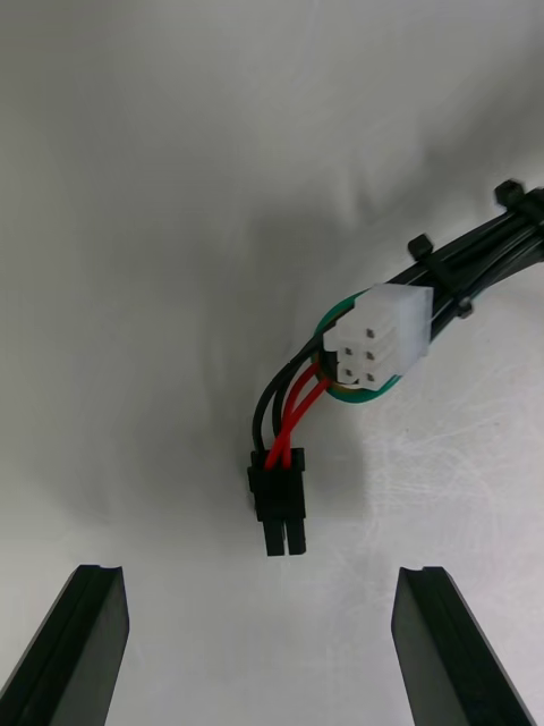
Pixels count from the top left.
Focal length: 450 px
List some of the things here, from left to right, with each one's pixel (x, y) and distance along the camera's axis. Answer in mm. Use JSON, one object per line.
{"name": "black cable connector", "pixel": [278, 492], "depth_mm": 112}
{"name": "white plastic connector", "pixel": [387, 330], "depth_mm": 76}

